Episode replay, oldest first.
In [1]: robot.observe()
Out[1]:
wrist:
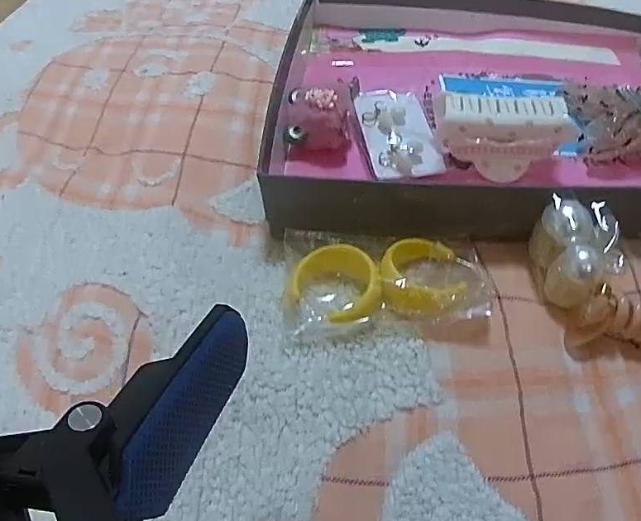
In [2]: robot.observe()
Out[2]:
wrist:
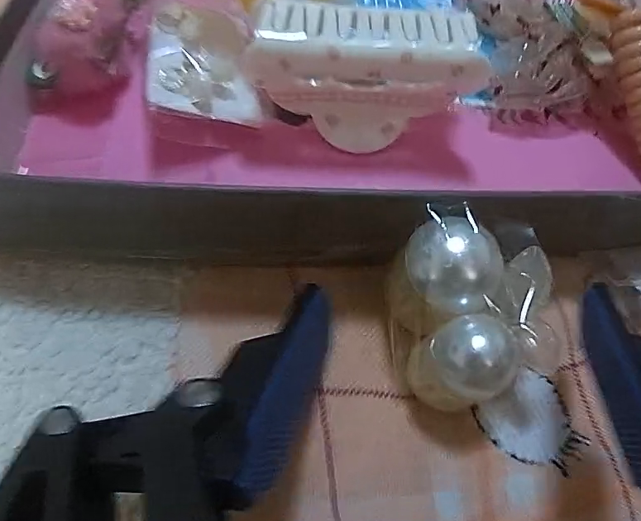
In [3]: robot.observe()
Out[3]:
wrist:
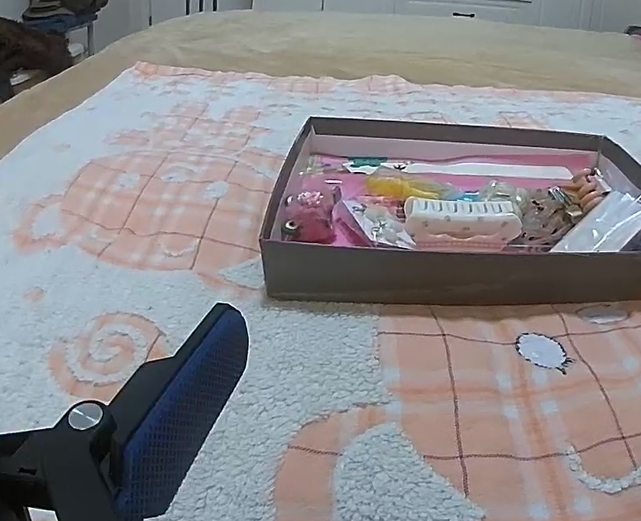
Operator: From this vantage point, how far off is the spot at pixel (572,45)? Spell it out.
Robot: Fifty inches.
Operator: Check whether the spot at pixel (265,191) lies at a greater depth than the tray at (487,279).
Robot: Yes.
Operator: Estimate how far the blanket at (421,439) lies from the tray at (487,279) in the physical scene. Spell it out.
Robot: Four inches.
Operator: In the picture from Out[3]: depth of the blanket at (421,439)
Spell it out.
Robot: Eight inches.
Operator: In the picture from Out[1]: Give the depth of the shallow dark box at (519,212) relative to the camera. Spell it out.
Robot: Eight inches.
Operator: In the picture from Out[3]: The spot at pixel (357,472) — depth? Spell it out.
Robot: Eight inches.
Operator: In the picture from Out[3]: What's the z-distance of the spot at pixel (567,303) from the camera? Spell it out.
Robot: Eleven inches.
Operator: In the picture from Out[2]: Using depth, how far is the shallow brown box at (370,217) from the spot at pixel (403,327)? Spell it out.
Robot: One inch.
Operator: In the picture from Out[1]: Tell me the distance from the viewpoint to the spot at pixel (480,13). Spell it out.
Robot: Fourteen inches.
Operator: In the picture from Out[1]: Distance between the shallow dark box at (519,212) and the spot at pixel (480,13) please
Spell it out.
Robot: Nine inches.
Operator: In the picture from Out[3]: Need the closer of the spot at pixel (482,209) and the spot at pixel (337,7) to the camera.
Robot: The spot at pixel (482,209).
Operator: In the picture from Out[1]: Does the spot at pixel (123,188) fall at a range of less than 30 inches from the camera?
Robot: Yes.
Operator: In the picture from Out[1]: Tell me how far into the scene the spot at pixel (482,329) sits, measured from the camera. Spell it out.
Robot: Eight inches.
